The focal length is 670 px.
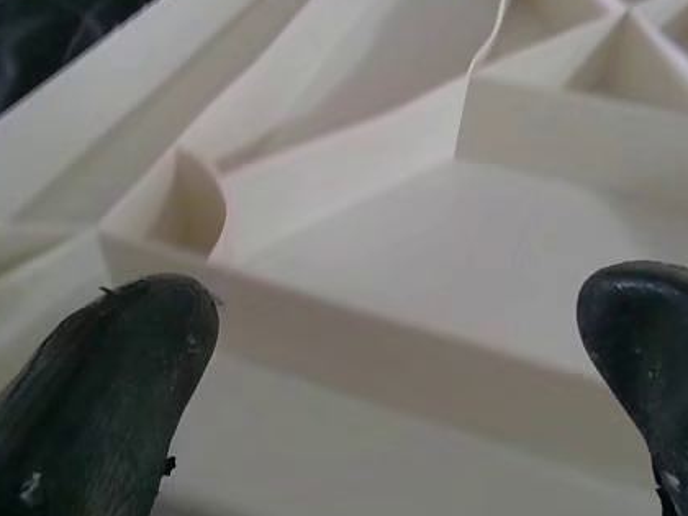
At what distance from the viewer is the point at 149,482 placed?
0.255 ft

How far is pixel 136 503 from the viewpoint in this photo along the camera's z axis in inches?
2.91

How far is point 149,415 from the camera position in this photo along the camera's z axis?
7.7 cm

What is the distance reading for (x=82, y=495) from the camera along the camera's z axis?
6.6cm

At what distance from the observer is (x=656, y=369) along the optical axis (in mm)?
81

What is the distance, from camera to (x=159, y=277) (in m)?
0.094

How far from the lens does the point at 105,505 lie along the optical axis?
0.226 feet

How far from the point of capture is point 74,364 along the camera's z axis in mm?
69

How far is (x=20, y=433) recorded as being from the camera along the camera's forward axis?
6.1 cm
